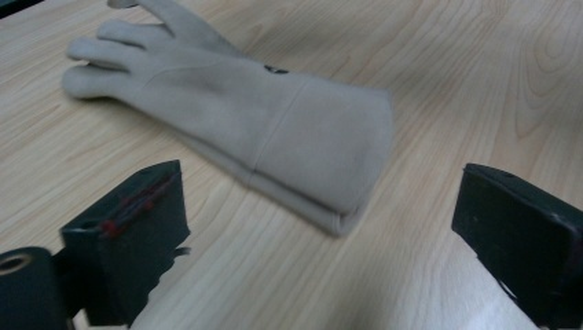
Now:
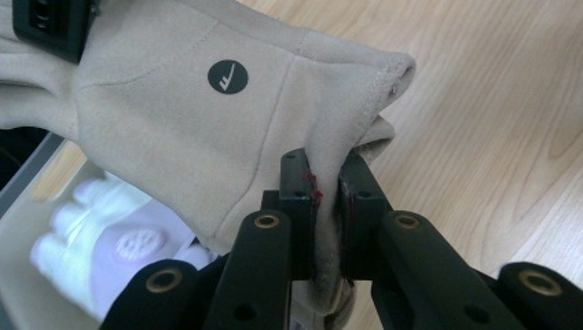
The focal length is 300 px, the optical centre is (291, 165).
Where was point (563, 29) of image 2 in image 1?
[400, 227]
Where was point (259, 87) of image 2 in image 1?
moved
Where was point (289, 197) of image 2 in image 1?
on the gripper
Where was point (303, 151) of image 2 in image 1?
moved
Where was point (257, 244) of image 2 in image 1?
on the gripper
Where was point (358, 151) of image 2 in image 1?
moved
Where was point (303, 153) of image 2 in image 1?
moved
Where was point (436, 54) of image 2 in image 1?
[233, 228]
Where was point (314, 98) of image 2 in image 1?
moved
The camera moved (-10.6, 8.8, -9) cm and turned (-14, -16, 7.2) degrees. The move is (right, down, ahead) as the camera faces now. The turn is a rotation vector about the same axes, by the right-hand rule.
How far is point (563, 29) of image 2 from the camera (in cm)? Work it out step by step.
In image 1: (400, 227)
Lens distortion: small
Corrected for the turn = (400, 227) rotated by (14, 16, -7.2) degrees = (509, 135)
Disparity in y = 135 − 29 = 106 px
Pixels from centre = 135 − 165 = -30 px
Depth = (focal length × move down − pixels from centre × move ahead) ÷ disparity = (300 × 8.8 − (-30) × (-9)) ÷ 106 = (2640 − 270) ÷ 106 = 2370 ÷ 106 = 22.4 cm
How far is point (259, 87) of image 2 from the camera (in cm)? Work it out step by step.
In image 1: it moved, so can't triangulate
Estimated depth ≈ 14.0 cm
